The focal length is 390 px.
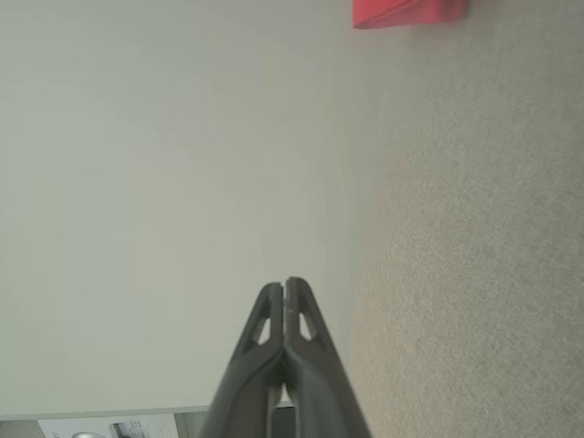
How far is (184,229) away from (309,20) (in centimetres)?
41.7

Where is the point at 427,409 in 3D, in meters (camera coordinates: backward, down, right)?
(-0.261, 0.133, 0.094)

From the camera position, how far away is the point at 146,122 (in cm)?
66.2

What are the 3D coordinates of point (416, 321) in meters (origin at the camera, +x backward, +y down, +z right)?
(-0.281, 0.075, 0.090)

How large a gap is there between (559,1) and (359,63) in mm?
512

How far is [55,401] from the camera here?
887 mm

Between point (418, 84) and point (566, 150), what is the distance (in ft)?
0.50

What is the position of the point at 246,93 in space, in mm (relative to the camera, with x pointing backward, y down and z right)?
(-656, -203, -75)

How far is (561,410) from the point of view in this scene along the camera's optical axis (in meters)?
0.15

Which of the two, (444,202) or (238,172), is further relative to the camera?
(238,172)

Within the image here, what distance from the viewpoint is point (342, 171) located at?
0.73 metres

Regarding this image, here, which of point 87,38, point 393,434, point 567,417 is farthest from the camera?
point 87,38

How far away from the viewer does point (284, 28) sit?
0.62m

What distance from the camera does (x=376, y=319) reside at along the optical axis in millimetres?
375

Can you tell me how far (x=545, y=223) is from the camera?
0.16 meters

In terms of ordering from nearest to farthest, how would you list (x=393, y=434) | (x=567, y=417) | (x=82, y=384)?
(x=567, y=417), (x=393, y=434), (x=82, y=384)

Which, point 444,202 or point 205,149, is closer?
point 444,202

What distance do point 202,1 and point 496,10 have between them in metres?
0.52

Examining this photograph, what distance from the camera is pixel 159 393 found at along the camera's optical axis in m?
0.90

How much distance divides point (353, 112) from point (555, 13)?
52.6 cm

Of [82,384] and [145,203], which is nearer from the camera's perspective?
[145,203]

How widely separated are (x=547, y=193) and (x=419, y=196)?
12.0 centimetres

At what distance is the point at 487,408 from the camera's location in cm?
19.4
